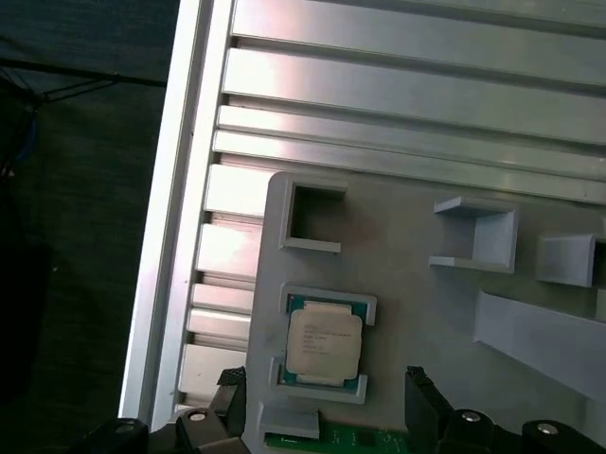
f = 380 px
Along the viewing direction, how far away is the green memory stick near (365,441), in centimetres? 22.2
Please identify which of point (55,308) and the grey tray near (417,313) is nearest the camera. grey tray near (417,313)
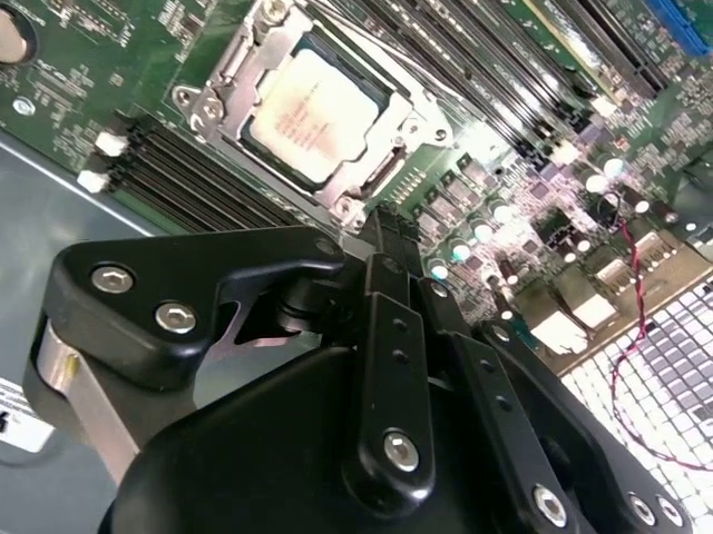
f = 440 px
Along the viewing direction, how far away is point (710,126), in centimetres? 18.5
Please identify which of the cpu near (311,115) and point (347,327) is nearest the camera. point (347,327)
